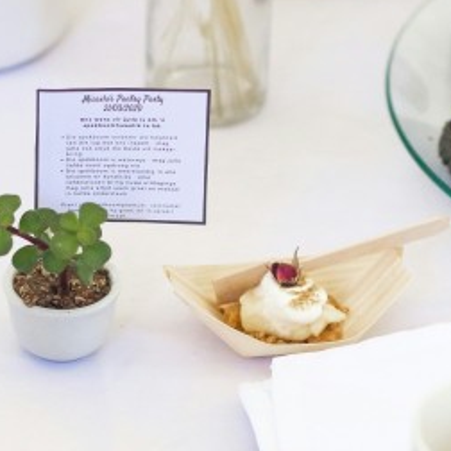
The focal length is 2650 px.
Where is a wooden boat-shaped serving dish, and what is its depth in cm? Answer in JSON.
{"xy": [333, 271], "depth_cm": 130.2}
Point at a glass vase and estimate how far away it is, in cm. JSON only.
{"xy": [212, 4], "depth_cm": 143.1}
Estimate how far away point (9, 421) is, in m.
1.24
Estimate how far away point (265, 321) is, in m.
1.27
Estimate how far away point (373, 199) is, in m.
1.42
